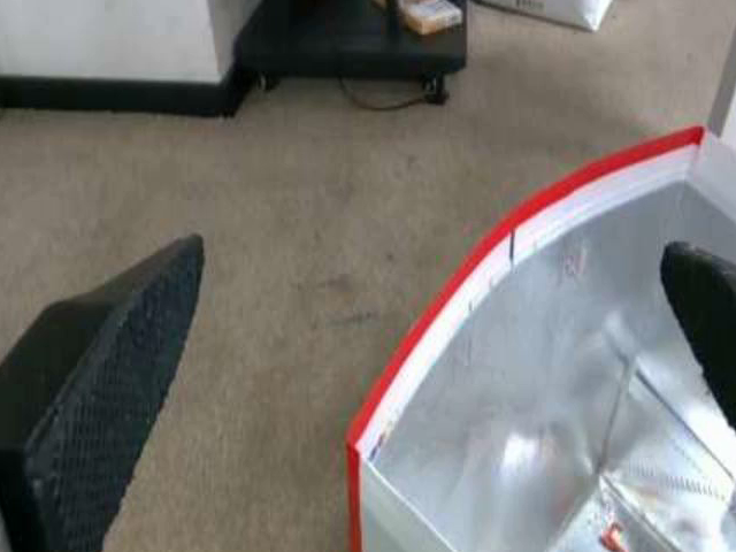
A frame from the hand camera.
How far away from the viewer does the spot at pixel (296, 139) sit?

About 90.5 cm

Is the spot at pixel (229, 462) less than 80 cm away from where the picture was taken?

Yes

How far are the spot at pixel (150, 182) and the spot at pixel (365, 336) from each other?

About 41.8 cm

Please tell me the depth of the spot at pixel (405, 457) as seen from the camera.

About 24.9 cm

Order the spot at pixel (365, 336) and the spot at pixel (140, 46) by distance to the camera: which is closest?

The spot at pixel (365, 336)

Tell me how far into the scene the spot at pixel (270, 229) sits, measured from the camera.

About 76.2 cm

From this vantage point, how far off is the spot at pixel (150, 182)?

About 84.4 cm

